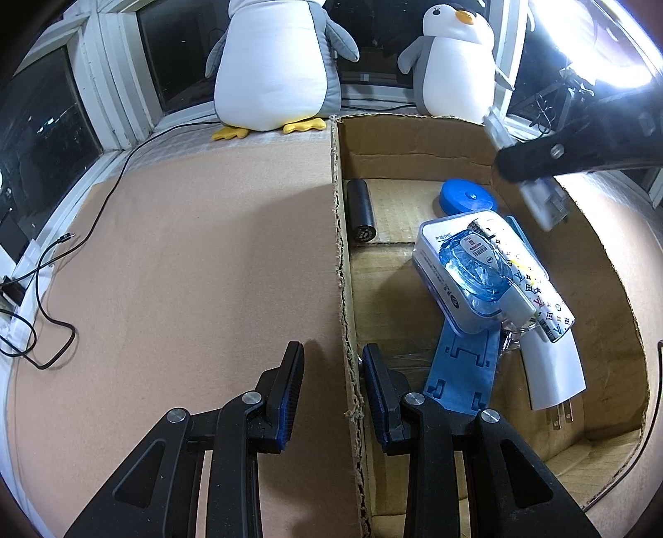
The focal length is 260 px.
Point (427, 296) and the tan felt mat seen at (187, 256): which one is nearer to the camera? Answer: When point (427, 296) and the tan felt mat seen at (187, 256) are compared by distance to the camera, the closer is point (427, 296).
The black cylinder seen at (359, 211) is how far from the camera? Round it. Answer: The black cylinder seen at (359, 211) sits 16 centimeters from the camera.
which is deeper point (471, 115) or point (235, 433) Answer: For point (471, 115) versus point (235, 433), the deeper object is point (471, 115).
From the camera, how far is point (471, 219)? Round it. Answer: The distance from the camera to point (471, 219) is 14 centimeters.
Depth comparison between point (138, 347) and point (456, 207): which is farther? Answer: In this photo, of point (138, 347) and point (456, 207), the more distant one is point (456, 207).
